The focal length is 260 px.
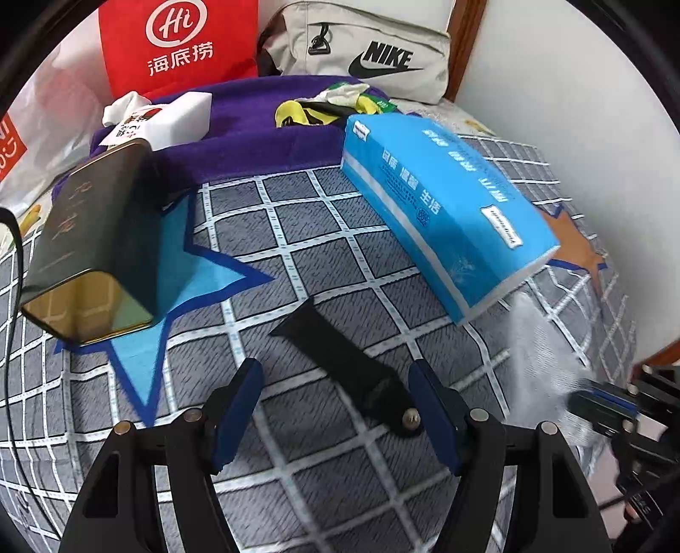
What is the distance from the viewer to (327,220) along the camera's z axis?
17.3 cm

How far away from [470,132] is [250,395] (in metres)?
0.45

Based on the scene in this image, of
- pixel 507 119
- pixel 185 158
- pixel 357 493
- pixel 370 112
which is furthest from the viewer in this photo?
pixel 507 119

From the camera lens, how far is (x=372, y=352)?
131 mm

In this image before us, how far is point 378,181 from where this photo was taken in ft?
0.54

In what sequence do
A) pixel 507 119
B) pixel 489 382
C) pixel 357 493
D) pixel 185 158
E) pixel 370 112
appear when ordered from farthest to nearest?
pixel 507 119 → pixel 370 112 → pixel 185 158 → pixel 489 382 → pixel 357 493

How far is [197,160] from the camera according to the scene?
6.25 inches

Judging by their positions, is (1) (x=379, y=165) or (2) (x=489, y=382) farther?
(1) (x=379, y=165)

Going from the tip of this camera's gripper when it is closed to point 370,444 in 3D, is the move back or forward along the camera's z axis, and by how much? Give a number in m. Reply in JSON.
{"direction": "back", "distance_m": 0.021}

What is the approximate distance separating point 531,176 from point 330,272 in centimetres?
36.5

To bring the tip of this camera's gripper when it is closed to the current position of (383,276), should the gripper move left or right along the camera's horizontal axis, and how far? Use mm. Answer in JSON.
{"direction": "right", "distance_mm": 30}

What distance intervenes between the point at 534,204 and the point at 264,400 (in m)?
0.36

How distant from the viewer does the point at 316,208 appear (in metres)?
0.18

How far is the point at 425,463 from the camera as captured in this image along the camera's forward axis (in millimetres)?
107

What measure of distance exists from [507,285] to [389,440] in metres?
0.10

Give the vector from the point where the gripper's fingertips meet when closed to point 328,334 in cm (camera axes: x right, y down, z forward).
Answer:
(-0.3, -1.5, 0.4)

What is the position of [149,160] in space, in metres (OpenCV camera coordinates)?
(-0.128, -0.093, 0.127)

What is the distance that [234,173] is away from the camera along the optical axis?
18.1 cm

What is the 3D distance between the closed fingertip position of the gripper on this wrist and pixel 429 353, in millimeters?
52

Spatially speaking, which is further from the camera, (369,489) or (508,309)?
(508,309)

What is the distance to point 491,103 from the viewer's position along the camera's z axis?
42.7 cm

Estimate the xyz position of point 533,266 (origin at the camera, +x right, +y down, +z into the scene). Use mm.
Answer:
(111, -16, 115)

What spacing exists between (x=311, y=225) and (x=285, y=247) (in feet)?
0.08

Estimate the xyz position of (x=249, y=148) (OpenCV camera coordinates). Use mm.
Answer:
(-66, -112, 168)

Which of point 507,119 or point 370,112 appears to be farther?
point 507,119

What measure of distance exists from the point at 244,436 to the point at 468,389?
121 millimetres

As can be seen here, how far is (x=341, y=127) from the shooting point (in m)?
0.18
